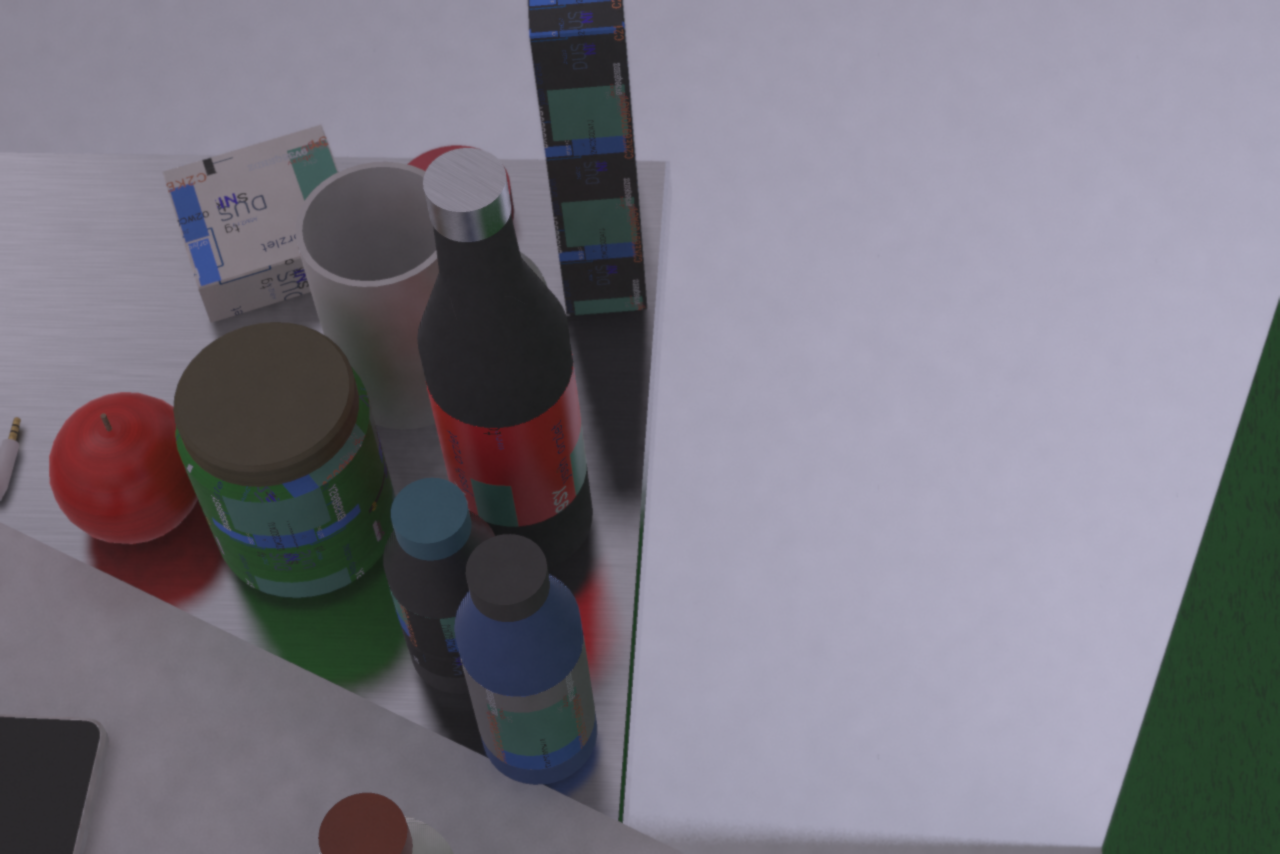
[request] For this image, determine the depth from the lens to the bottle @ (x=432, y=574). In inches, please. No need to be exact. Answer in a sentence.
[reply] That's 33 in.
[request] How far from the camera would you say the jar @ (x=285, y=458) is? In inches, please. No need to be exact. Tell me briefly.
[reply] Somewhere near 34 in.
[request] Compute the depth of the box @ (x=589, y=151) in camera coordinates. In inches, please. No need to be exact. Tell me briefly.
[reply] About 36 in.
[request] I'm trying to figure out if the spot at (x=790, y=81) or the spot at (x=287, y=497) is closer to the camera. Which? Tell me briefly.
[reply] Going with the spot at (x=287, y=497).
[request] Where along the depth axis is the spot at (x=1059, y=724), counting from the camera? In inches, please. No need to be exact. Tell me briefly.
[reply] Roughly 72 in.
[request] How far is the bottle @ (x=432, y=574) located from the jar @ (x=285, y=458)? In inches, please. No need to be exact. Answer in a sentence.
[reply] It comes to 3 in.
